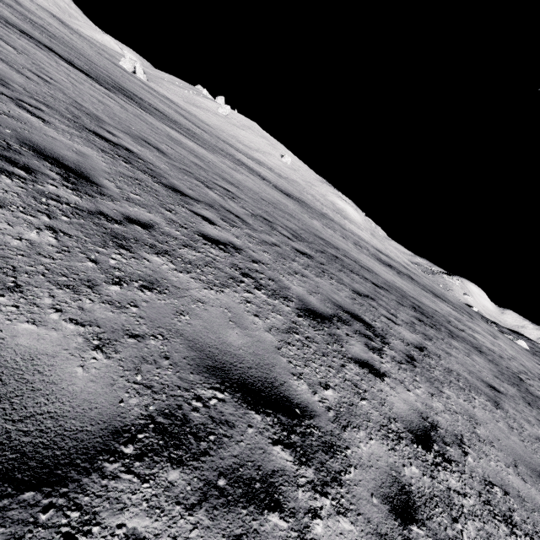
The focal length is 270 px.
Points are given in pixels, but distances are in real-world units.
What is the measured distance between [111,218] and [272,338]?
97.6 inches

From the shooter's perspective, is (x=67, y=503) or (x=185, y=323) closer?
(x=67, y=503)

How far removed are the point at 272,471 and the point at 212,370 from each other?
2.70 feet

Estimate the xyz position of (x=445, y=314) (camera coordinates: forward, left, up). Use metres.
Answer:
(19.42, -12.59, -3.19)

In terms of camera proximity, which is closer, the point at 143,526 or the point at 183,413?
the point at 143,526

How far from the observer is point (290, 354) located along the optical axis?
3.12 m

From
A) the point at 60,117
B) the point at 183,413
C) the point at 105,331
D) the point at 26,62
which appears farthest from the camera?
the point at 26,62

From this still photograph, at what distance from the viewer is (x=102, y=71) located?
26391mm

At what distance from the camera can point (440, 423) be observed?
3.88m

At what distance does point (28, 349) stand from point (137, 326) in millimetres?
703

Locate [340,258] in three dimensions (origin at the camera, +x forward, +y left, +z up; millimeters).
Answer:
(12359, -3225, 521)

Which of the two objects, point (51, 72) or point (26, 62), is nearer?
point (26, 62)

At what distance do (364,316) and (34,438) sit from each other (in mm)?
6159

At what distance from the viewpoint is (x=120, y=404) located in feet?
5.16

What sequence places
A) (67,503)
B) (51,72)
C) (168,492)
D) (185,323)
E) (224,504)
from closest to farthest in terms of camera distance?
(67,503), (168,492), (224,504), (185,323), (51,72)

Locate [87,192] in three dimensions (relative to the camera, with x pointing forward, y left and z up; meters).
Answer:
(3.57, 2.41, 1.02)

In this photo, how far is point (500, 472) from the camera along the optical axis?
370 centimetres

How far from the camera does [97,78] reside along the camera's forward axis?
56.7 ft

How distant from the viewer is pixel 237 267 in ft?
14.5

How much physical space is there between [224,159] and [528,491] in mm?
23648

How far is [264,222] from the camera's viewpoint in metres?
9.11

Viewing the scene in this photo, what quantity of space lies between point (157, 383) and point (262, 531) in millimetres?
1037

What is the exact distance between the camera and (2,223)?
223 cm
